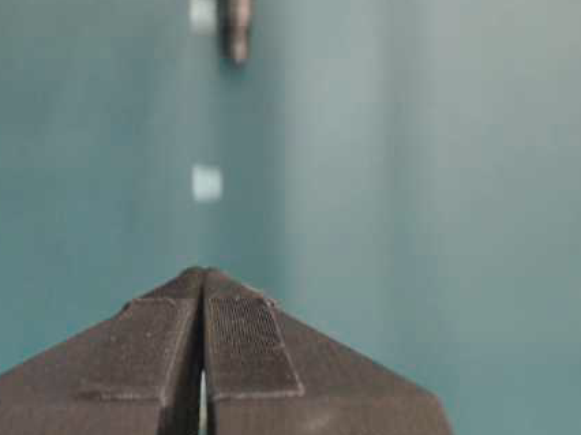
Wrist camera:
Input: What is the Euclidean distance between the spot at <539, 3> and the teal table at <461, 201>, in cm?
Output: 10.9
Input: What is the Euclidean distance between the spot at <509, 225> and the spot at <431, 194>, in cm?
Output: 3.3
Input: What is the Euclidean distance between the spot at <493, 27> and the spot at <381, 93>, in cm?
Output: 6.3
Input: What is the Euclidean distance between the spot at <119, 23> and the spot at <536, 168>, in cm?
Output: 18.8
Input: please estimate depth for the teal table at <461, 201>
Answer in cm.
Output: 36.1
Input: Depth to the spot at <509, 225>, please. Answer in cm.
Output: 35.8
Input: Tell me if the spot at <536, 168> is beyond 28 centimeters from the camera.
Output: Yes.
